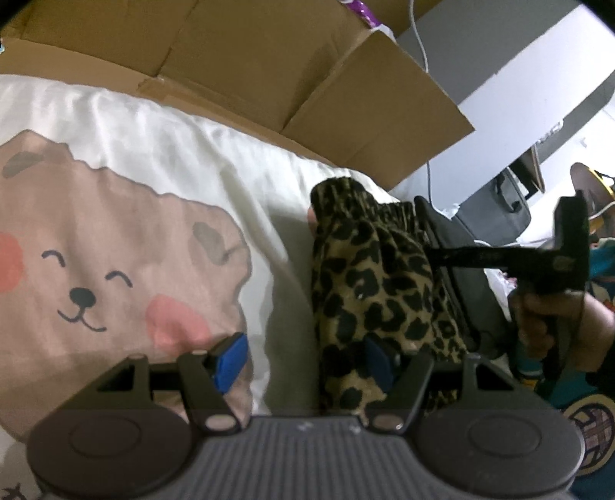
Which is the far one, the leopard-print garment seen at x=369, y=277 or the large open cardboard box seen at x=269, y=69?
Of the pair the leopard-print garment seen at x=369, y=277 and the large open cardboard box seen at x=269, y=69, the one farther out is the large open cardboard box.
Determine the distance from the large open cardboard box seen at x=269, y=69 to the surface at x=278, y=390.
In the real scene, the large open cardboard box seen at x=269, y=69 and the surface at x=278, y=390 are separated by 15.0 in, point to point.
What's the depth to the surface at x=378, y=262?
In this image, the depth of the surface at x=378, y=262 is roughly 7.5 in.
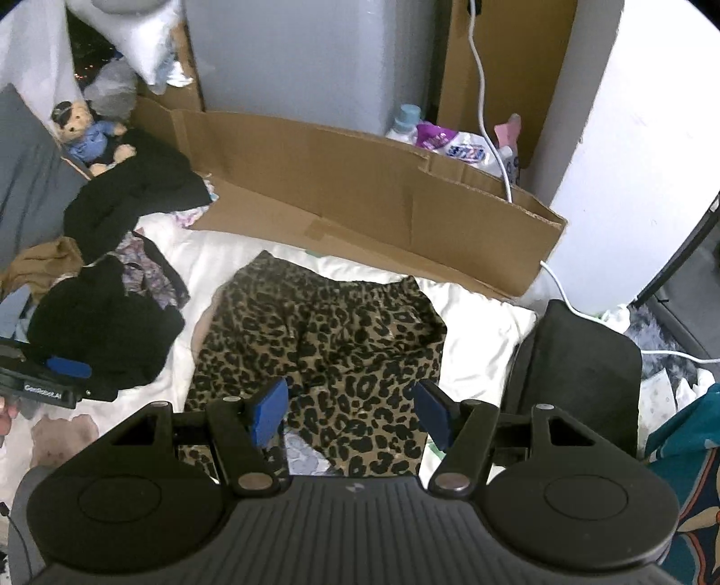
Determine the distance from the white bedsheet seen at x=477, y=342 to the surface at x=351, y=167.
In the real scene, the white bedsheet seen at x=477, y=342 and the surface at x=351, y=167 are separated by 14.8 in, point to point.
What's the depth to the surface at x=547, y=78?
In this image, the depth of the surface at x=547, y=78 is roughly 20.1 in.
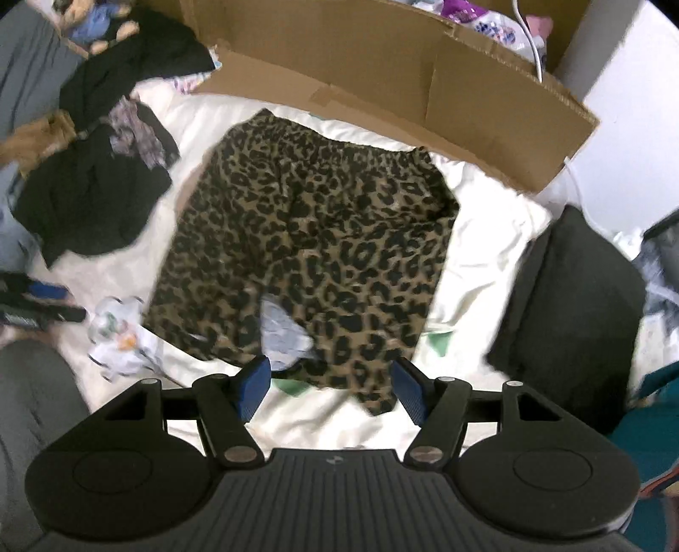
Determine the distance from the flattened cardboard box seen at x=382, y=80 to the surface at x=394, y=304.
In the real scene, the flattened cardboard box seen at x=382, y=80 and the surface at x=394, y=304 are separated by 15.7 in, point to point.
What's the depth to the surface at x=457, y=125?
In this image, the depth of the surface at x=457, y=125 is roughly 17.7 in.
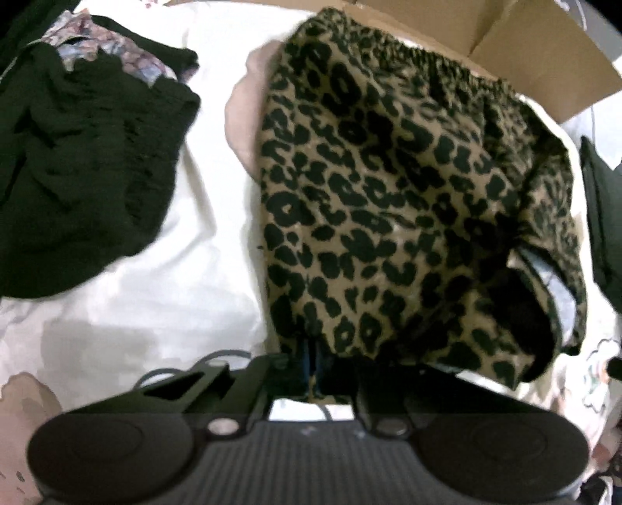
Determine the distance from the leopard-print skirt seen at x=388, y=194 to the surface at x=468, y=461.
In the real scene, the leopard-print skirt seen at x=388, y=194 and the surface at x=468, y=461 are separated by 7.7 in, point to point.
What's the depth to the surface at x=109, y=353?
In this image, the depth of the surface at x=109, y=353 is roughly 6.3 in.
